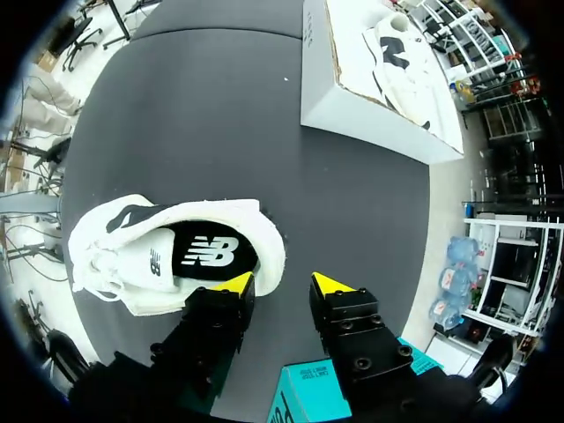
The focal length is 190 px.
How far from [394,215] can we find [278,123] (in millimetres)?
233

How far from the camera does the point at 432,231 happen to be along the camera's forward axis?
32.7 centimetres

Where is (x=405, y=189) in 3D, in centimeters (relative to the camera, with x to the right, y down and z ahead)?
(21.7, -3.2, 28.1)

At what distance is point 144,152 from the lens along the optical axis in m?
0.186

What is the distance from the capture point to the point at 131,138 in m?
0.180

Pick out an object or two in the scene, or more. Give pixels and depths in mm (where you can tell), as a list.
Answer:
- black insole (211,253): 167 mm
- teal box (304,396)

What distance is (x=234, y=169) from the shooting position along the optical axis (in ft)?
0.706

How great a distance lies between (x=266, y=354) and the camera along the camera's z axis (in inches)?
8.83

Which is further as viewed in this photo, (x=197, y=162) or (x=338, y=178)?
(x=338, y=178)

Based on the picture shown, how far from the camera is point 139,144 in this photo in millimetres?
184

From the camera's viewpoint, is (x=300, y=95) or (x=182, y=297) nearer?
(x=182, y=297)

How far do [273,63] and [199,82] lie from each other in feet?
0.377

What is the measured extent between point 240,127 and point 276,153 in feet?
0.190

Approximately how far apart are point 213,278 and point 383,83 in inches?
15.58

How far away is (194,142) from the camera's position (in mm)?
203

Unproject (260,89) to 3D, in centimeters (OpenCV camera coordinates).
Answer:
(-3.3, -16.5, 22.1)

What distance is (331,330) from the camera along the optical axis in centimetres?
6.6
